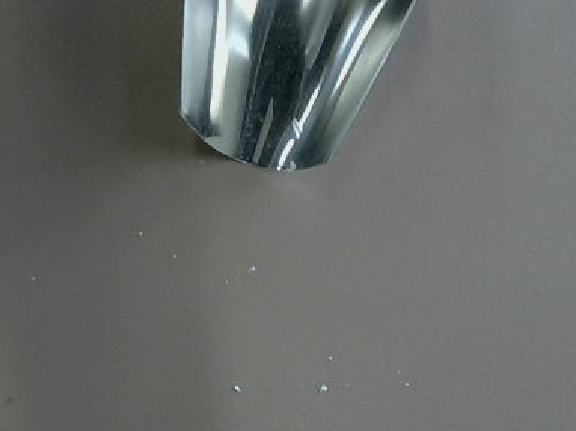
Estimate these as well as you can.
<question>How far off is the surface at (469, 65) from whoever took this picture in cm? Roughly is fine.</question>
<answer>31</answer>
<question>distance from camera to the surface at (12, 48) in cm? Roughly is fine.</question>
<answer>31</answer>
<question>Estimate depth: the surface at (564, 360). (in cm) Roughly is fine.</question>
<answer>32</answer>
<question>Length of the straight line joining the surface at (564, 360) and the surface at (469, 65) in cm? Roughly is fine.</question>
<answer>14</answer>
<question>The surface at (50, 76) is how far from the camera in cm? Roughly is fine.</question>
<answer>31</answer>
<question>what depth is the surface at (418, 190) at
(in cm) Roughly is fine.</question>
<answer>32</answer>
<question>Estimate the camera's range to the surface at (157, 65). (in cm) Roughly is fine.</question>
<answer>31</answer>
